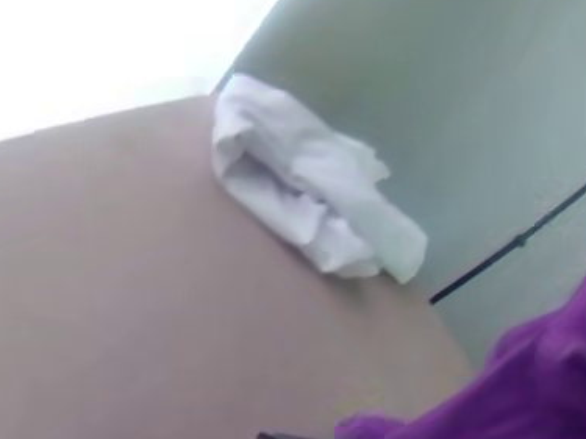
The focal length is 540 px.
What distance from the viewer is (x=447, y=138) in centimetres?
184.3

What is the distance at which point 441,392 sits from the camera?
2.171 ft

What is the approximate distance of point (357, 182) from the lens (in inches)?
27.33

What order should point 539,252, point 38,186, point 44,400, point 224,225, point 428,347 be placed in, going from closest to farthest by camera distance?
point 44,400
point 38,186
point 224,225
point 428,347
point 539,252

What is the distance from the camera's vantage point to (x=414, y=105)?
6.159 feet

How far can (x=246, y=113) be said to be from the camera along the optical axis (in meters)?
0.634

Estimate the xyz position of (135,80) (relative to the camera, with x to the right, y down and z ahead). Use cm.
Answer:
(-27.4, -26.1, 94.3)

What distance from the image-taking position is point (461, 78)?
1.771 m

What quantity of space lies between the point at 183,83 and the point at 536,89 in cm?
117.8

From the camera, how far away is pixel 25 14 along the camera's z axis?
2.048 ft

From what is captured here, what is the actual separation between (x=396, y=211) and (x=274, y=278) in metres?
0.228

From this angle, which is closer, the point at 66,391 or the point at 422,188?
the point at 66,391

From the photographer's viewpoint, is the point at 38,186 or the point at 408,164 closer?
the point at 38,186

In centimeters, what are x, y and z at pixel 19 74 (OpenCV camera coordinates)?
(-38.3, -22.9, 70.4)

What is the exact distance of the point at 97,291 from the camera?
41.1cm

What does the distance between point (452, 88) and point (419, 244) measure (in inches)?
50.32

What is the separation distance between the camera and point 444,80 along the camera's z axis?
1.822m

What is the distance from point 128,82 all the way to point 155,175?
1.537 feet

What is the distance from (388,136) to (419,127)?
12.3 cm

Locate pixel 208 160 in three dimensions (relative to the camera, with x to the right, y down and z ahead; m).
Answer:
(-0.095, -0.068, 0.618)

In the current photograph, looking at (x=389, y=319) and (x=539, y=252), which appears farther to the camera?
(x=539, y=252)

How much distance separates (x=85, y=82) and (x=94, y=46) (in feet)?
0.245

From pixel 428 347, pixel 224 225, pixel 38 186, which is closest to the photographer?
pixel 38 186
